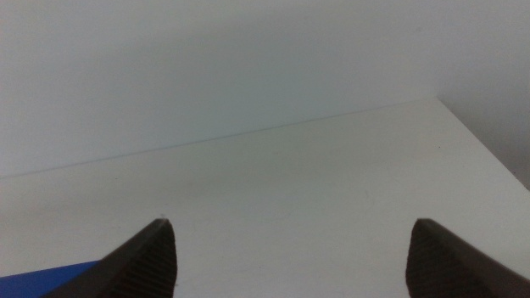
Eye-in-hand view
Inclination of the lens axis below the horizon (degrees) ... 26
